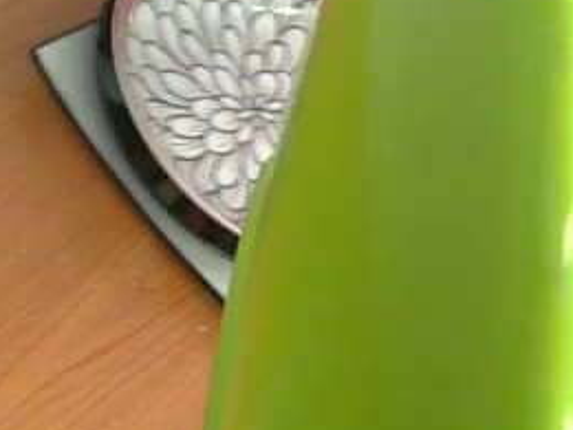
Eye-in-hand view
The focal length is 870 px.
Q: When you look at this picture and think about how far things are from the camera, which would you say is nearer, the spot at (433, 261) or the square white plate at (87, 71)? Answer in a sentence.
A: From the camera's viewpoint, the closer of the spot at (433, 261) and the square white plate at (87, 71) is the spot at (433, 261).
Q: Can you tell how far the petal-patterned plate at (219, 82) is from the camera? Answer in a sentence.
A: The petal-patterned plate at (219, 82) lies at roughly 0.500m from the camera.
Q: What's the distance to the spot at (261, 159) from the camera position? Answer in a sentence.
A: As far as I can tell, the spot at (261, 159) is 0.494m from the camera.
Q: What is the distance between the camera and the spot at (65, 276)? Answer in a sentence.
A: In camera coordinates, the spot at (65, 276) has a depth of 0.426m.
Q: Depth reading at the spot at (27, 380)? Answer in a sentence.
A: Looking through the camera, the spot at (27, 380) is about 0.393m away.
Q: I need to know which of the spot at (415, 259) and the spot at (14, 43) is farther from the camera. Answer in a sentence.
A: Measured from the camera, the farther of the spot at (415, 259) and the spot at (14, 43) is the spot at (14, 43).
